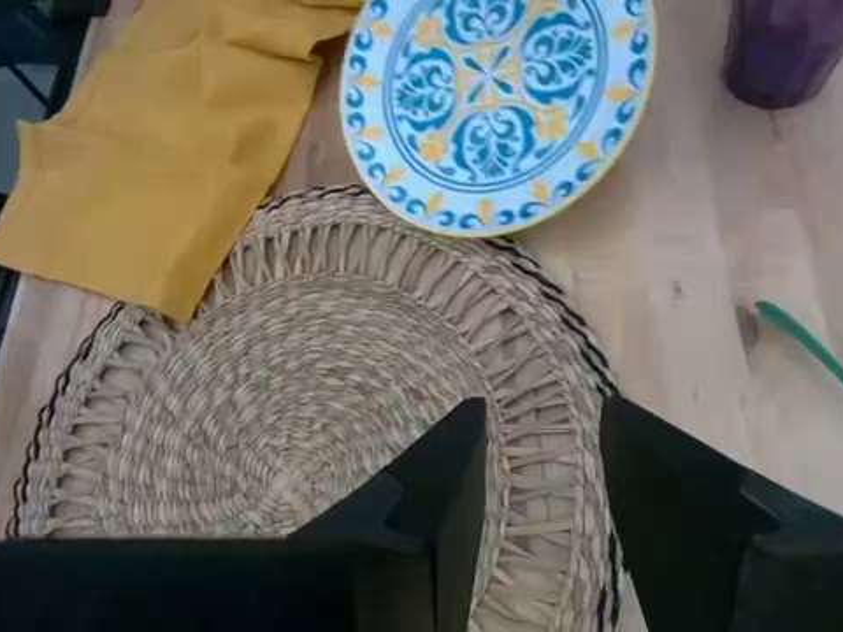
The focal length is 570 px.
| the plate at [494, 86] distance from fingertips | 275 mm |
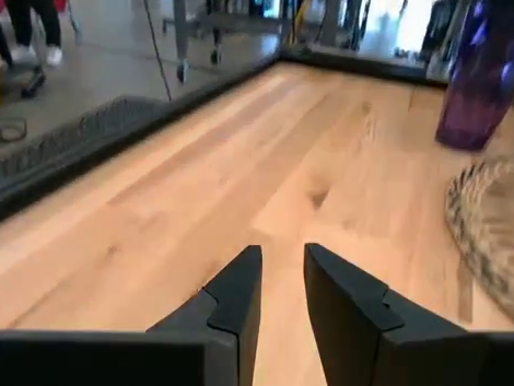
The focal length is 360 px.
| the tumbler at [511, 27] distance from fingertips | 402 mm |
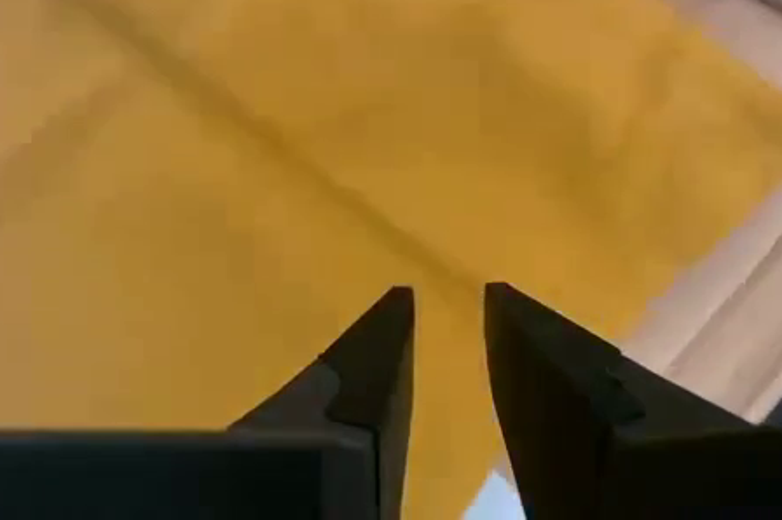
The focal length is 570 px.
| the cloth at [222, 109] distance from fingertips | 96 mm |
